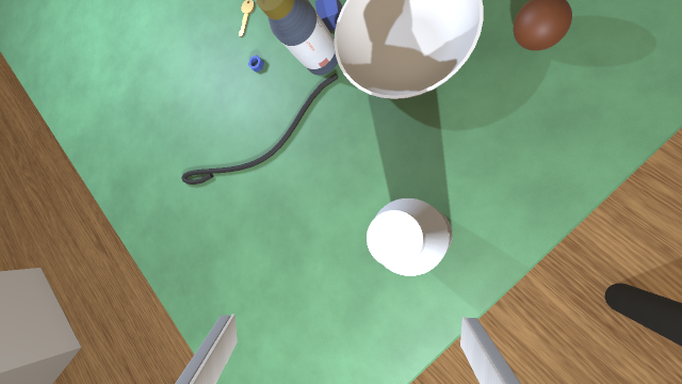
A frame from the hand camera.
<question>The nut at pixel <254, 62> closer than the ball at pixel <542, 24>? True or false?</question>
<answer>False</answer>
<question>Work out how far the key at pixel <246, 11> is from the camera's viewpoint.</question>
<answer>~41.4 cm</answer>
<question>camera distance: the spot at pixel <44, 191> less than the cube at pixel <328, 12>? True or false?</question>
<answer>False</answer>
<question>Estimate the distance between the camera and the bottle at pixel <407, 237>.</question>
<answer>~16.9 cm</answer>
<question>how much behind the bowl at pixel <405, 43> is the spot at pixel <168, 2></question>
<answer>~13.4 cm</answer>
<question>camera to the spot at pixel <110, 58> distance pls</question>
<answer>~50.2 cm</answer>
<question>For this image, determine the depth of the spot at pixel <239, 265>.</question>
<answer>~38.2 cm</answer>
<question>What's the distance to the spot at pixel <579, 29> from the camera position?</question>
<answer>~28.6 cm</answer>
